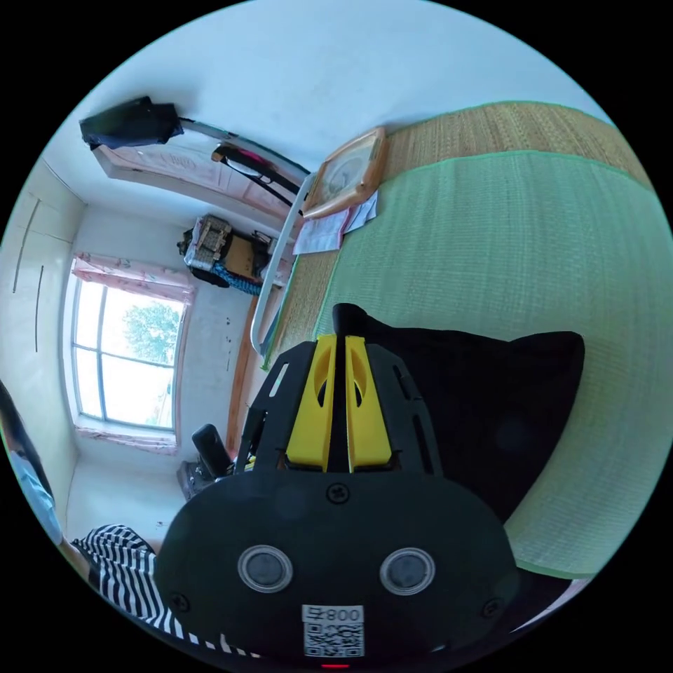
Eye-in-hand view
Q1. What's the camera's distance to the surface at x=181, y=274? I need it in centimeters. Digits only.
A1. 264.5

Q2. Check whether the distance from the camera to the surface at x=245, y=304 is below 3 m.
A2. no

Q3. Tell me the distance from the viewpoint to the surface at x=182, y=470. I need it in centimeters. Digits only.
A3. 308.1

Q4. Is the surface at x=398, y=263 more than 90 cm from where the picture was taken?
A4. no

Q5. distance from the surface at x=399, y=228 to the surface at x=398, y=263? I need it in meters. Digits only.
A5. 0.137

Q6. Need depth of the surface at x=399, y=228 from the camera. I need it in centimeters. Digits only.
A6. 56.0

